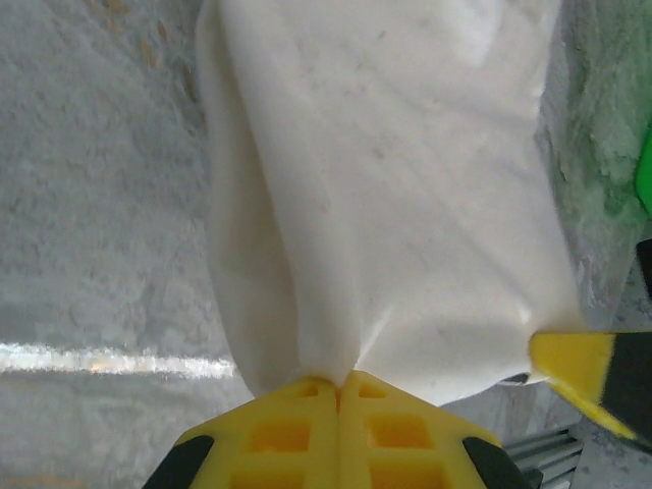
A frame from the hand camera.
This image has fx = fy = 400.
The camera is separated from point (x=15, y=167) by 11.3 centimeters.
The range from the camera to point (x=149, y=157) is 13.6 centimeters.
The photo places the cream-white shirt near (x=387, y=183) at a depth of 18.9 centimeters.
A string stretched from point (x=213, y=437) to the cream-white shirt near (x=387, y=183) would measure 14.6 centimeters.
The 3D distance between point (x=15, y=167) and point (x=178, y=402) comes to 10.4 centimeters.
Seen from the camera, point (x=178, y=402) lies at a depth of 16.3 centimeters.
The distance separating point (x=606, y=255) and point (x=559, y=188) is roughly 21.9 centimeters.
Between point (x=213, y=437) and point (x=606, y=255), the object deeper in the scene is point (x=606, y=255).
